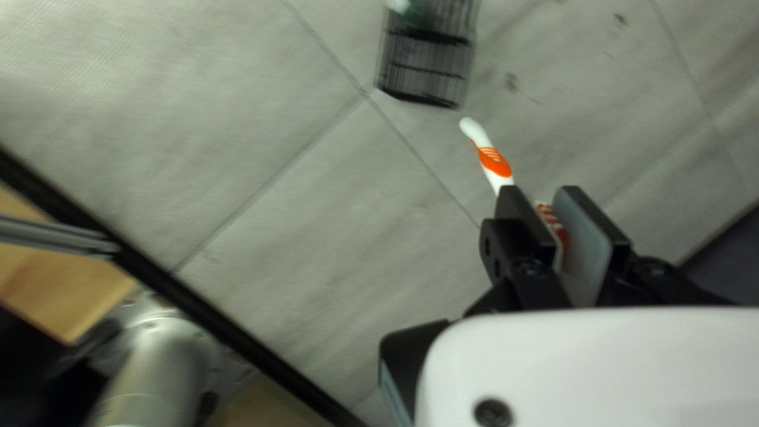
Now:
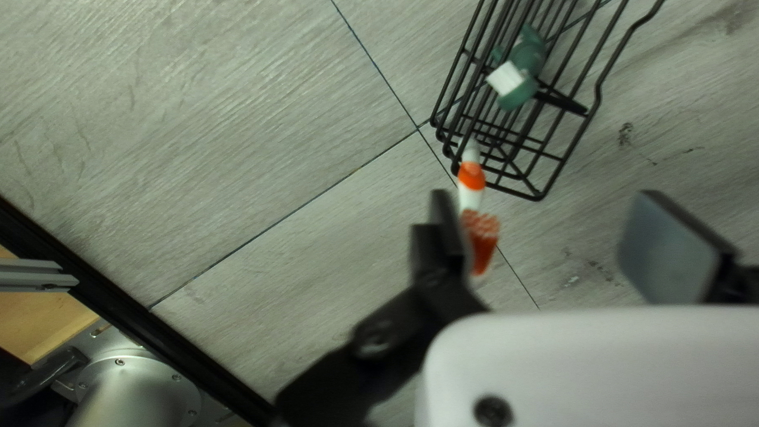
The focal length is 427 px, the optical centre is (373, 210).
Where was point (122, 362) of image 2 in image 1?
[153, 325]
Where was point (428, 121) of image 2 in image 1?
[371, 86]
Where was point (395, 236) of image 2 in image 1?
[362, 183]
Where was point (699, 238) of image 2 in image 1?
on the gripper
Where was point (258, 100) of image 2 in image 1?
[247, 84]
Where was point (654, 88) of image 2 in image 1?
[522, 45]
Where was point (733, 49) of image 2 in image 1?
[566, 12]
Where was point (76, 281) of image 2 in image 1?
[116, 247]
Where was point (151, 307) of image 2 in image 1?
[176, 271]
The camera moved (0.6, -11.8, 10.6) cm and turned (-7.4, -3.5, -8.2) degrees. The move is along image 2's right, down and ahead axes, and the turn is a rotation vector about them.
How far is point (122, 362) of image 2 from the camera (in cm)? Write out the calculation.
Same point in image 1: (153, 325)
Lens distortion: small
Without the rotation = (153, 325) rotated by (7.4, 3.5, 8.2) degrees = (180, 236)
Shift in y = 236 − 362 = -126 px
Pixels from centre = 236 − 210 = 26 px
Depth = (focal length × move down − pixels from centre × move ahead) / shift = (427 × (-11.8) − 26 × 10.6) / (-126) = (-5038.6 − 275.6) / (-126) = -5314.2 / (-126) = 42.2 cm
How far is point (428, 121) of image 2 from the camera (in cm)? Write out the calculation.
Same point in image 1: (371, 86)
Lens distortion: small
Without the rotation = (371, 86) rotated by (7.4, 3.5, 8.2) degrees = (420, 26)
Shift in y = 26 − 121 = -95 px
Pixels from centre = 26 − 210 = -184 px
Depth = (focal length × move down − pixels from centre × move ahead) / shift = (427 × (-11.8) − (-184) × 10.6) / (-95) = (-5038.6 − (-1950.4)) / (-95) = -3088.2 / (-95) = 32.5 cm
